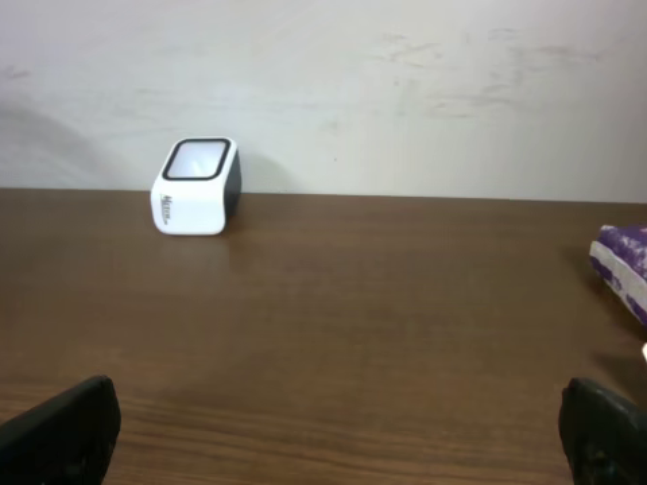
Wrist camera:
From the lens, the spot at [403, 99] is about 56 cm away.
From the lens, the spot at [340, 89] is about 57 cm away.
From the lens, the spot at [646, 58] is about 49 cm away.
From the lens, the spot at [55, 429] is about 8 cm away.
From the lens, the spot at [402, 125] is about 57 cm away.
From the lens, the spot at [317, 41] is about 54 cm away.
